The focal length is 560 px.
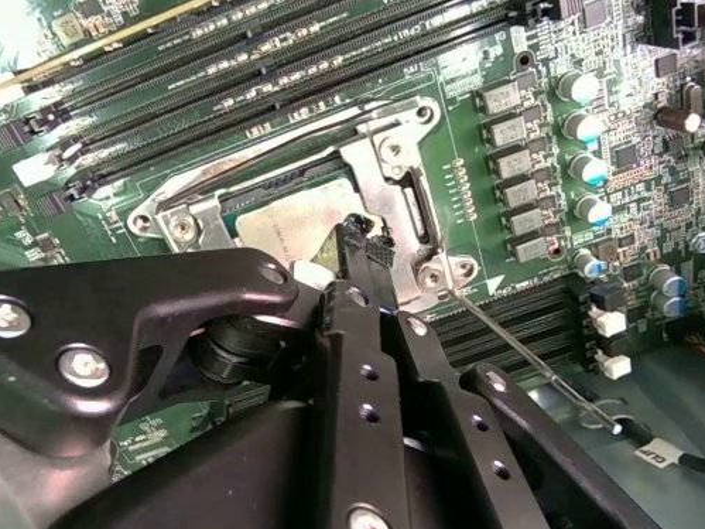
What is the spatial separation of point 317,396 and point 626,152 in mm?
145

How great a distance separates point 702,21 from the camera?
0.16 m

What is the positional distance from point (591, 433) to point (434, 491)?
5.69 inches

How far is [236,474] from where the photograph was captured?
70 millimetres

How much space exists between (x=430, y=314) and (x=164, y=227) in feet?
0.32

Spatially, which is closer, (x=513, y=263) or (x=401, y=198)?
(x=401, y=198)

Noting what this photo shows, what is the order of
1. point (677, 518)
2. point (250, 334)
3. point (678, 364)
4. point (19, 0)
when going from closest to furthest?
point (250, 334)
point (19, 0)
point (677, 518)
point (678, 364)

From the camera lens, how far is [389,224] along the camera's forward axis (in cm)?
17.9

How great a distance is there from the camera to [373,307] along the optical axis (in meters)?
0.13

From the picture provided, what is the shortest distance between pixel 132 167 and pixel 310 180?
0.05m

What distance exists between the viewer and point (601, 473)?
0.10m

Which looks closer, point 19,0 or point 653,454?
point 19,0

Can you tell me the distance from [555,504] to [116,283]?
0.09 metres

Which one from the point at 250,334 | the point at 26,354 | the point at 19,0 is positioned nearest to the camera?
the point at 26,354

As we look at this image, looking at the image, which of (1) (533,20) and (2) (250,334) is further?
(1) (533,20)

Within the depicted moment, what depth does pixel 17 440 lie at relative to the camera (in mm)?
65

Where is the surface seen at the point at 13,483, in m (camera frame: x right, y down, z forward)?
(-0.040, 0.026, 0.062)

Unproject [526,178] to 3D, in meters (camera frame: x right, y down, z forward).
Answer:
(0.054, -0.026, 0.179)

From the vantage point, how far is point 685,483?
17.9 centimetres

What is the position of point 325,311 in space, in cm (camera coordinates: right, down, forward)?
(-0.6, 1.0, 11.7)

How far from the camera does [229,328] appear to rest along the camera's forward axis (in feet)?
0.35

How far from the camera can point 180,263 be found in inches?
3.98

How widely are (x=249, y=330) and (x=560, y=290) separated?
0.438ft
